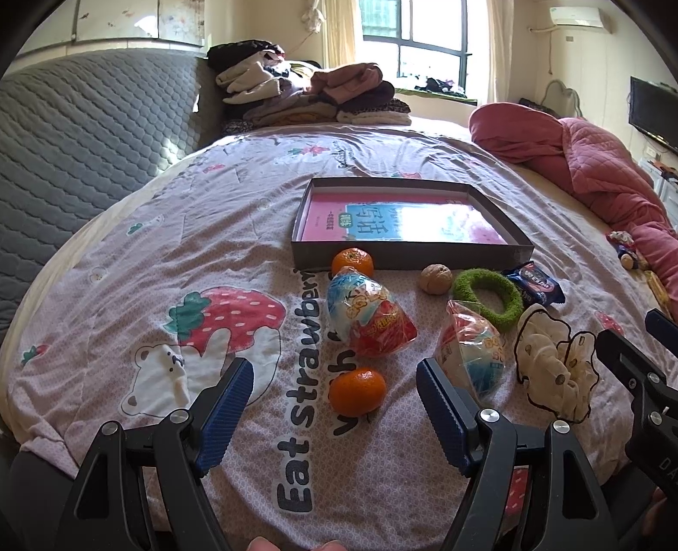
How far back from the lens is the walnut? Report lengths in centimeters. Round it. Just the number. Not visible? Then just say "missing". -> 24
Is there a blue biscuit pack in view? -> Yes
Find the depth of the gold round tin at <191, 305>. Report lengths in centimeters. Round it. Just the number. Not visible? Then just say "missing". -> missing
Point <179, 136> — depth? Report lengths in centimeters. Round it. Just the number. -> 84
